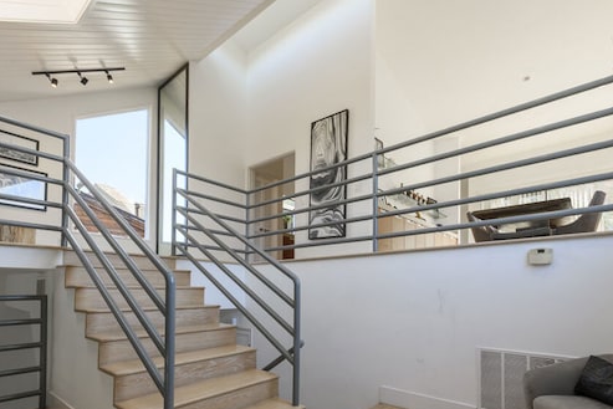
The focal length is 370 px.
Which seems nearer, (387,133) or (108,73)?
(108,73)

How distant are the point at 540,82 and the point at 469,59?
1698mm

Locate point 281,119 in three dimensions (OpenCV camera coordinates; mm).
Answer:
(-385, -1271, 5686)

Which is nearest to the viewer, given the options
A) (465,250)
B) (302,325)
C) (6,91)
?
(465,250)

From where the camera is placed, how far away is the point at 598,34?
5.56 m

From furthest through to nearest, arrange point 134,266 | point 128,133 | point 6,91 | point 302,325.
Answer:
point 128,133 > point 6,91 > point 302,325 > point 134,266

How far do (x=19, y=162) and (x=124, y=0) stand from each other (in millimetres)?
2814

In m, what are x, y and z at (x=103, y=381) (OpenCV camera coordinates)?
(-1.15, 1.00, 2.00)

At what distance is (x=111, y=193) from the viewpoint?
217 inches

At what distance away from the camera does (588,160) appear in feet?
26.4

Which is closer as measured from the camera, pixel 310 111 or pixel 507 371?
pixel 507 371

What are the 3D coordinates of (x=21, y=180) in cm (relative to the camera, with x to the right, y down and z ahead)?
(-387, -31, 493)

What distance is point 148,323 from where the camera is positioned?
1748mm

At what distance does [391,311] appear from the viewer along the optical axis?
2783 millimetres

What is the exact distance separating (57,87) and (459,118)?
24.3ft

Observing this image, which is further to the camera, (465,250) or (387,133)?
(387,133)

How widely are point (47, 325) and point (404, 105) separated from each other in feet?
21.1

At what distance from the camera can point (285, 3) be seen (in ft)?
18.0

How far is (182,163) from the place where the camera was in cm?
541

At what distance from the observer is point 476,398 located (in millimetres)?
2302

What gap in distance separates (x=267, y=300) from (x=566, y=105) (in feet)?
23.0

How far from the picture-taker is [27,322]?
257cm

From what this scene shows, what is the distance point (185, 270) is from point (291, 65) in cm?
367
